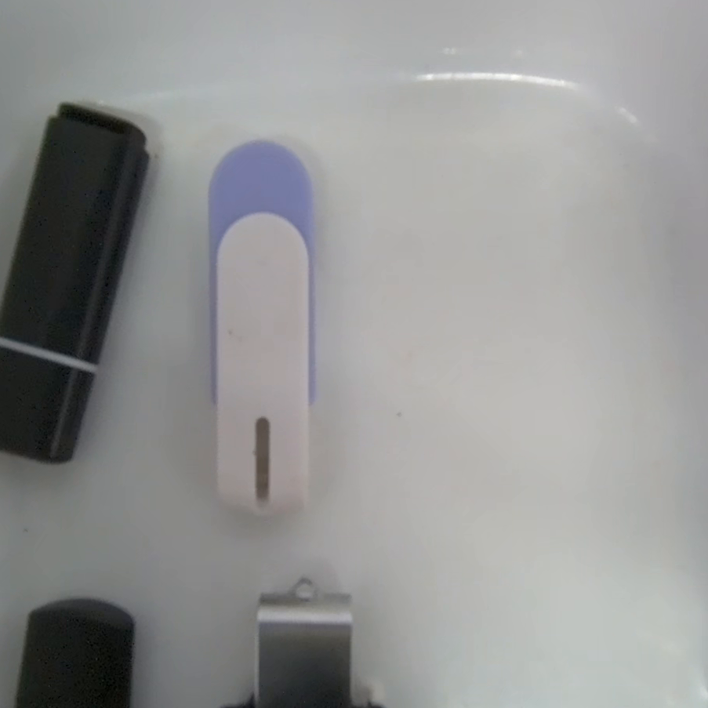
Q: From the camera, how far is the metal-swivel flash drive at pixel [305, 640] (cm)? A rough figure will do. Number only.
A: 9
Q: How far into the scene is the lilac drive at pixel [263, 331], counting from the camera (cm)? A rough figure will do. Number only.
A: 9
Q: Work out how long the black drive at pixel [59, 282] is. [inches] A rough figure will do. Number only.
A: 2
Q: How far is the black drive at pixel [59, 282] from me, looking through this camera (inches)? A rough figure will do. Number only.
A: 4
